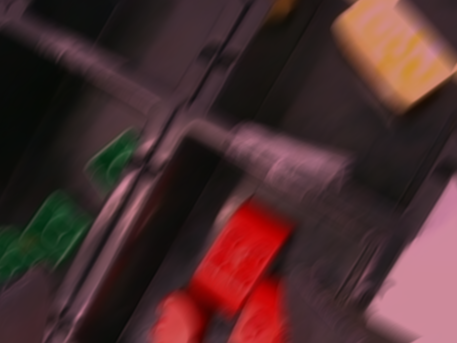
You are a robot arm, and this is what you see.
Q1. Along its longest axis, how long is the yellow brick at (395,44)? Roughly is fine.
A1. 6 cm.

